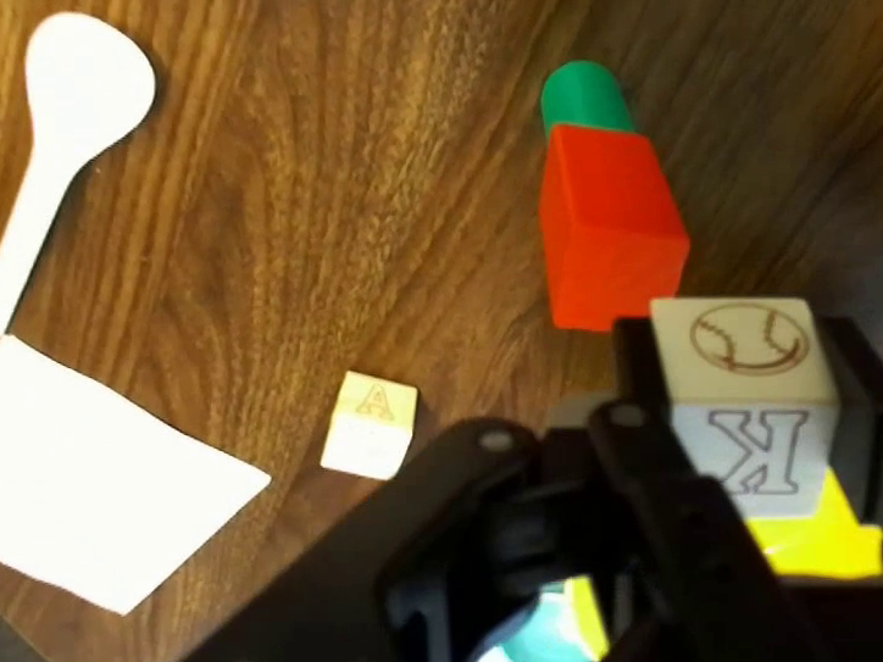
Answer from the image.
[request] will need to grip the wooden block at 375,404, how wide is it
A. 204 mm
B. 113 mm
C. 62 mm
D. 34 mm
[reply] D
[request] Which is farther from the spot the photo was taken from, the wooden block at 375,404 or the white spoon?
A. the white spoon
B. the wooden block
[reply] B
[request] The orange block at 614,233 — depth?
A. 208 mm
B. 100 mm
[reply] A
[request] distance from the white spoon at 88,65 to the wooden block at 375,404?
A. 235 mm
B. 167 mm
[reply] B
